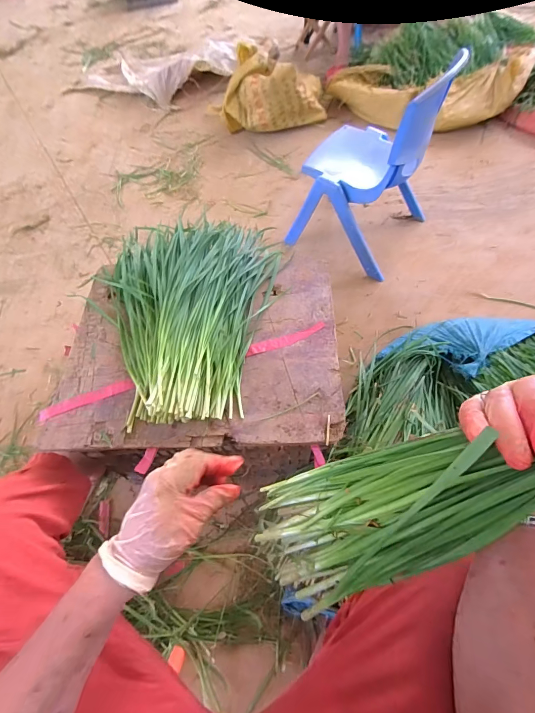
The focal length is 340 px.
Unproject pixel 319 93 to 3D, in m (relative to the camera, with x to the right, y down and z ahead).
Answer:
(0.232, -1.174, 1.531)

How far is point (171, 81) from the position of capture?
5.670 feet

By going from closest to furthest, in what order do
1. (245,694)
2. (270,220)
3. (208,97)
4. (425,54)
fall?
1. (245,694)
2. (270,220)
3. (425,54)
4. (208,97)

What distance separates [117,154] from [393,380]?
60.58 inches

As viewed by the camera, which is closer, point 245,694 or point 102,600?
point 102,600

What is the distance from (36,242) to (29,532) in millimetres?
1174

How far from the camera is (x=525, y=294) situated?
983mm

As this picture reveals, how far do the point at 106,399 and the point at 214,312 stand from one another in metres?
0.231

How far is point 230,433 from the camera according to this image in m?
0.532

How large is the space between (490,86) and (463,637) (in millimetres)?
1877

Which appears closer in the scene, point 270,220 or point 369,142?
point 369,142

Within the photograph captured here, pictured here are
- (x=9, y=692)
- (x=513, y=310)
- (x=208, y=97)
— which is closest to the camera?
(x=9, y=692)

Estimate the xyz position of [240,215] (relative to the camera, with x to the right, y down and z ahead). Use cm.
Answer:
(-9.7, -51.7, 125.4)

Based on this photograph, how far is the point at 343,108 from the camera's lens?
157.5 centimetres

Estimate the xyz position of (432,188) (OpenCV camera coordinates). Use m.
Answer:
(0.619, -0.628, 1.284)

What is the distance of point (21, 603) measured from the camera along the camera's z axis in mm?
371

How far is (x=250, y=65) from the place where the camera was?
4.656 feet

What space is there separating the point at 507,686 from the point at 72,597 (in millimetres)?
347

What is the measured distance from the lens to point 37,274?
1153 millimetres

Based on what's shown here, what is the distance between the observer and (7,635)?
0.350 m

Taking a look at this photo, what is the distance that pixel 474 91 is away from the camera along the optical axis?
1409 mm

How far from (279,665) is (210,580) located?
7.41 inches

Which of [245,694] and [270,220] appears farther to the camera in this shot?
[270,220]
